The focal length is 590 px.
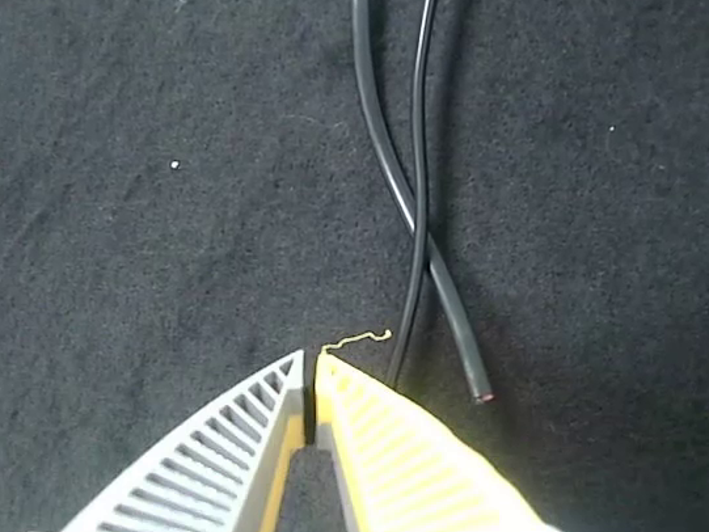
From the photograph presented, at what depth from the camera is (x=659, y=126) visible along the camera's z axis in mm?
142

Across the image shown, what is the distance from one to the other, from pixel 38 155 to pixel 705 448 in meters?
0.20

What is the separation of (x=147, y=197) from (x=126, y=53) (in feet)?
0.15

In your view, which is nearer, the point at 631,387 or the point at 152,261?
the point at 631,387

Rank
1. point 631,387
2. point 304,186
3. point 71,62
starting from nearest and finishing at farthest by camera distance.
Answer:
point 631,387
point 304,186
point 71,62

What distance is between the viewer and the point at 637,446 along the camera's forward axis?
0.447ft

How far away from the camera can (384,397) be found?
0.366 feet

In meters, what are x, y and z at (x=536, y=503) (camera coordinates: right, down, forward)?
(0.042, 0.056, 0.141)

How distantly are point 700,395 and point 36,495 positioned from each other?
7.14 inches

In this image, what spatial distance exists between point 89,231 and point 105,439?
63mm

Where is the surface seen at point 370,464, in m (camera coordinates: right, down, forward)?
(0.003, 0.032, 0.097)

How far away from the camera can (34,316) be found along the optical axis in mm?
183

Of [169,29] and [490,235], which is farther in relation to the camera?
[169,29]

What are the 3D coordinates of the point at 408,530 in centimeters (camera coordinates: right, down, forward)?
(0.7, 3.7, 8.3)

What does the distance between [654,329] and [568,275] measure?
2.2cm

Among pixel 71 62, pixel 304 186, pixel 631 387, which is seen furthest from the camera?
pixel 71 62

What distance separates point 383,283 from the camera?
0.514ft

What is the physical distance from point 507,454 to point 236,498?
0.08 metres

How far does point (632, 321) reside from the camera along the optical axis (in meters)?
0.14

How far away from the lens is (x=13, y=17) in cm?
19.7

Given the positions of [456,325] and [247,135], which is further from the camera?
[247,135]

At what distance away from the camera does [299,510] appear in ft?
0.51

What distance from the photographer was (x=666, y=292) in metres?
0.14
